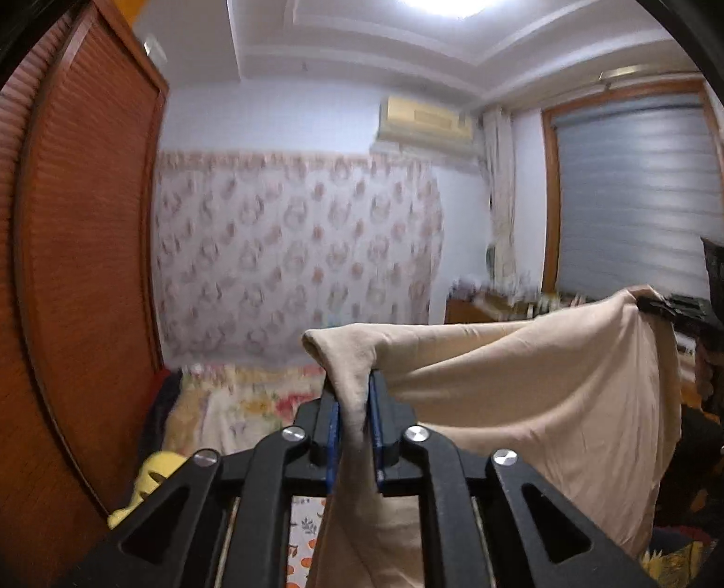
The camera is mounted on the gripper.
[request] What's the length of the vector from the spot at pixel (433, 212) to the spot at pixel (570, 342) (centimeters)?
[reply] Close to 230.5 cm.
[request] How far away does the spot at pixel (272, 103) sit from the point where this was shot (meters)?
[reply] 1.793 m from the camera.
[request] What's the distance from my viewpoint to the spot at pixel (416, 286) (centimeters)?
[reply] Depth: 235.3 cm.
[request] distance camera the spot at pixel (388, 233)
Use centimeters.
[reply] 223.0 cm or so.
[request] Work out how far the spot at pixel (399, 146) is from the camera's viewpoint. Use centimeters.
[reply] 210.1 cm or so.
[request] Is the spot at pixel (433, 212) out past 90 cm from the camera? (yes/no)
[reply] Yes
